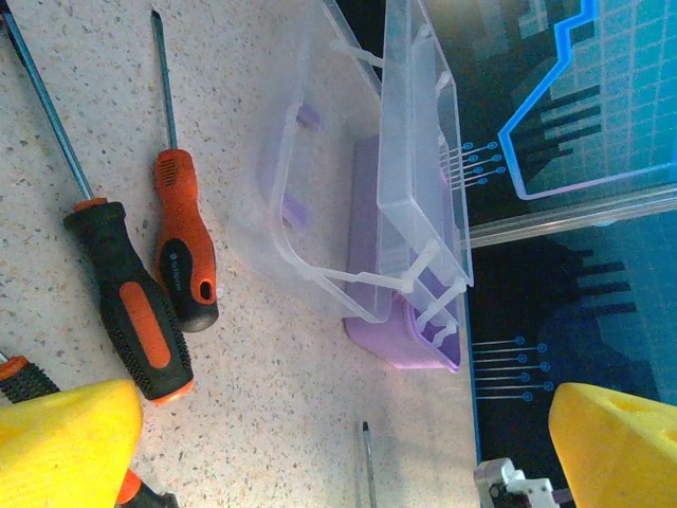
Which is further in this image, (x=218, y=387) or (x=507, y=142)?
(x=507, y=142)

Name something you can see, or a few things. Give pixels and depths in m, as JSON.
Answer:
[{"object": "orange-black screwdrivers", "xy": [128, 297], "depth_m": 0.179}]

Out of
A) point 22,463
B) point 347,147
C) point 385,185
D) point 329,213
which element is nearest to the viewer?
point 22,463

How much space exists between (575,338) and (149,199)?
81.0 cm

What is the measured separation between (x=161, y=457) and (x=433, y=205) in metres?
0.207

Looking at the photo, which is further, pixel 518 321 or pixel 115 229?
pixel 518 321

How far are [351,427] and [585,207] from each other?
0.738 meters

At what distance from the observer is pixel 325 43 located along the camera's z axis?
1.569 feet

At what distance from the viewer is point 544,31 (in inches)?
21.64

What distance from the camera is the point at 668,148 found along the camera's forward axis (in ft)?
2.331

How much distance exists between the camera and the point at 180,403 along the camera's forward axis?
22.0cm

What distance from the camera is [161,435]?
0.207 metres

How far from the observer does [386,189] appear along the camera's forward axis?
0.749 ft

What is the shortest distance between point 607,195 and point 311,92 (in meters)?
0.706

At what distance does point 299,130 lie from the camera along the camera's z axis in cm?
38.9

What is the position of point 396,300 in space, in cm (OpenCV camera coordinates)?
(5.0, 4.0, 35.7)

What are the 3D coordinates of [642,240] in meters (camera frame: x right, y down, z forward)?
(0.594, -0.025, 0.796)

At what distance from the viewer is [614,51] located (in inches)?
22.28
